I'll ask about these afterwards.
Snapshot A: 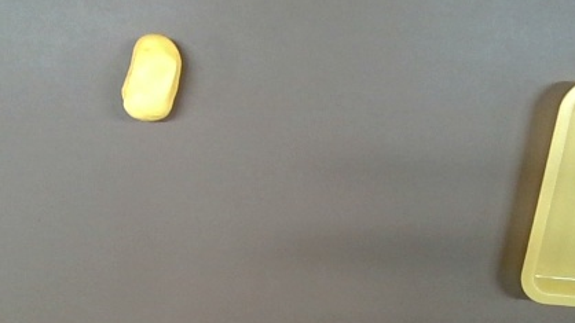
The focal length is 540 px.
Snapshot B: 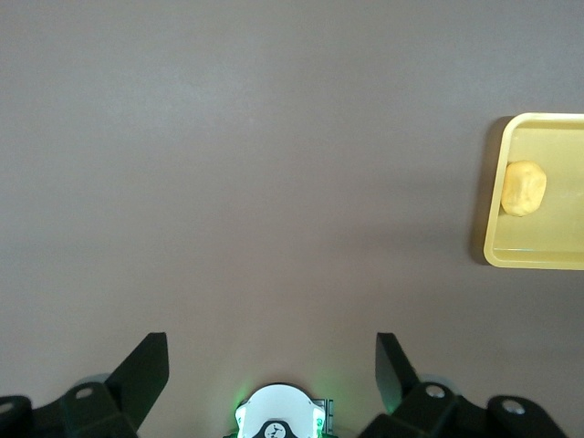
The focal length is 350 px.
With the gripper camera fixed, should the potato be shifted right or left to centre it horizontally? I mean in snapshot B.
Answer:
Left
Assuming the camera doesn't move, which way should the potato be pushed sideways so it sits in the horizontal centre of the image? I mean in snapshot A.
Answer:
Right
